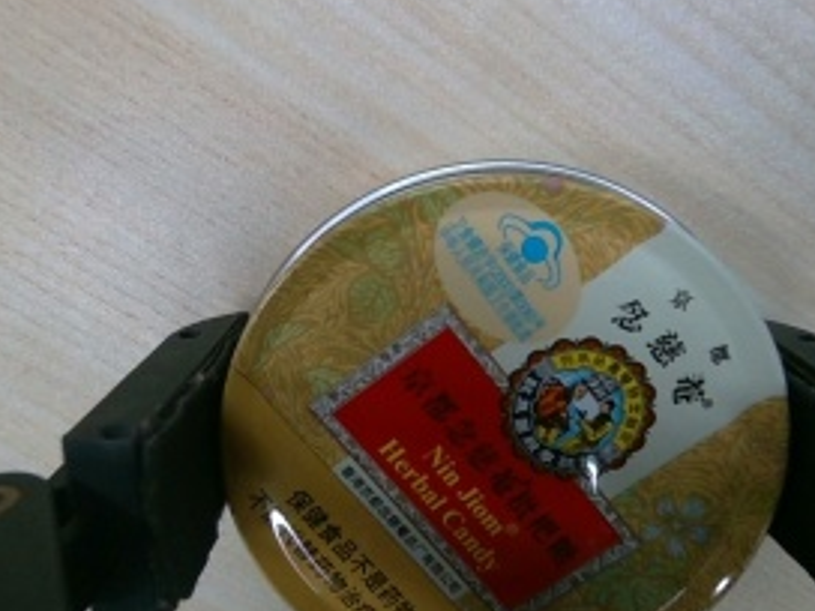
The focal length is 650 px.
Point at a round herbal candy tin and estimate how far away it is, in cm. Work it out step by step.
Location: (504, 411)
Endpoints: (226, 414), (786, 414)
Size in the image = 786 − 226 = 560 px
Physical size ≈ 6.1 cm
Depth = focal length × physical size / size in the image = 650 × 6.1 / 560 = 7.1 cm
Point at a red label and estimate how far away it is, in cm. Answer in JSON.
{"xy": [522, 528], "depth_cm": 7.2}
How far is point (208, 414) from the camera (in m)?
0.074
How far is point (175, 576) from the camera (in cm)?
6.7
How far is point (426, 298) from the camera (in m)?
0.067
